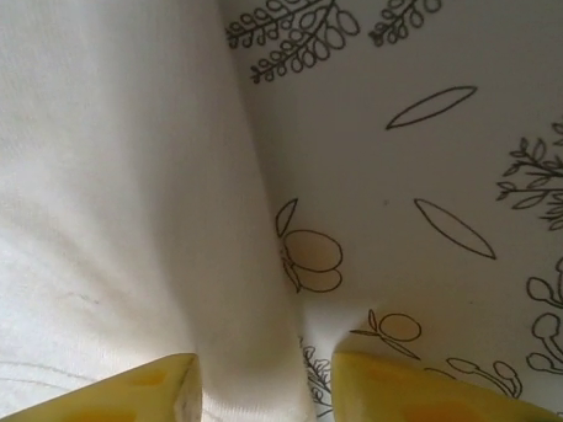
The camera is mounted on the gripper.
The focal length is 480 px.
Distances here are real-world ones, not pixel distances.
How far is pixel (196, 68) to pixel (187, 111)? ~0.6 cm
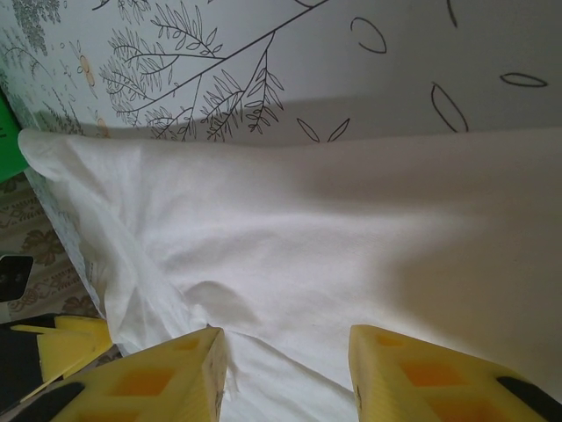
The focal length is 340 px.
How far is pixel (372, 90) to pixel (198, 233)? ~10.3 cm
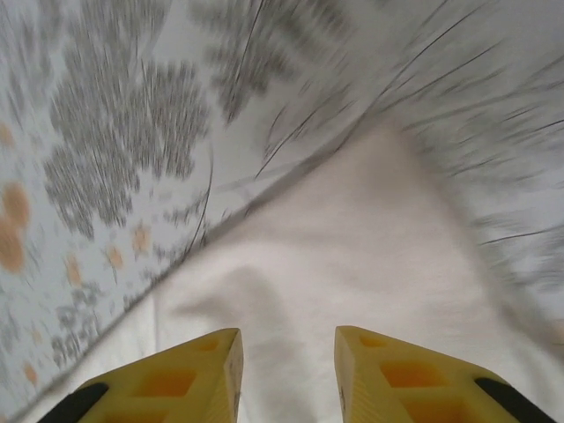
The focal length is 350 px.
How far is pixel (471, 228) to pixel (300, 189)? ~6.9 cm
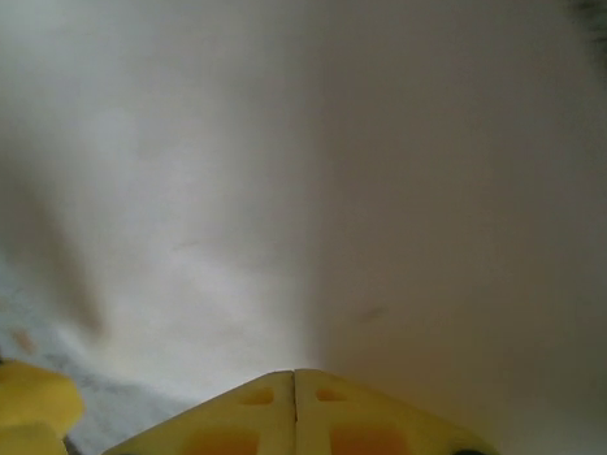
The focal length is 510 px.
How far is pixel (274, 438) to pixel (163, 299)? ~12.7 cm
